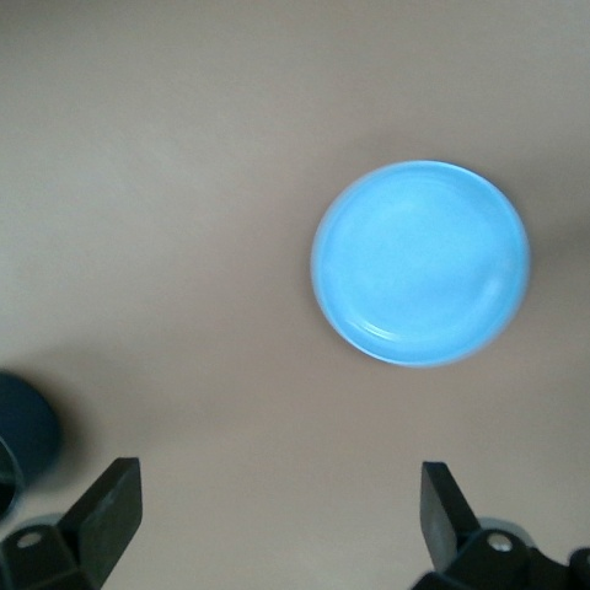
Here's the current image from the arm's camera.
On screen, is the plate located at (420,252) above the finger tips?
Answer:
yes
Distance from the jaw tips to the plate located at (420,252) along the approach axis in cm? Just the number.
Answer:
31.3
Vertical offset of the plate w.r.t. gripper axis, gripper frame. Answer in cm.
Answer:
6.7 up
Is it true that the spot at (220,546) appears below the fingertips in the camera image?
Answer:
yes
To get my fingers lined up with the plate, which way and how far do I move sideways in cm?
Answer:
11.7 to the right
